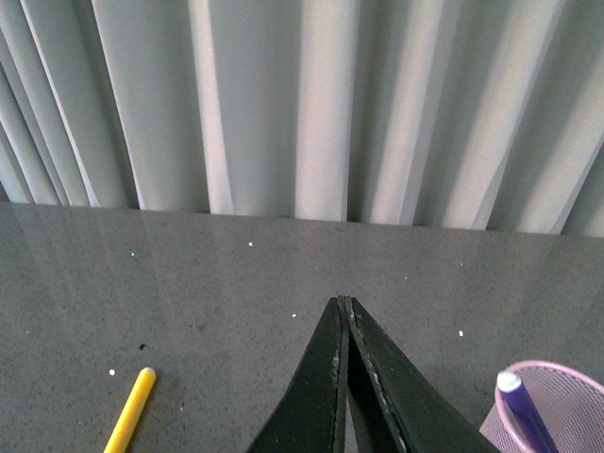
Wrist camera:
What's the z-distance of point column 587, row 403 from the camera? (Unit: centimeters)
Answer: ~27.0 centimeters
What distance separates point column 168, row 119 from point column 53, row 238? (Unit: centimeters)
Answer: ~25.6 centimeters
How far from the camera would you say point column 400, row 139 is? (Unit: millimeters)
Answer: ~552 millimeters
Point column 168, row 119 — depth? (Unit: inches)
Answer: ~22.7 inches
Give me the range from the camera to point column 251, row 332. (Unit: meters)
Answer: ~0.427 meters
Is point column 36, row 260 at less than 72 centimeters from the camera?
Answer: yes
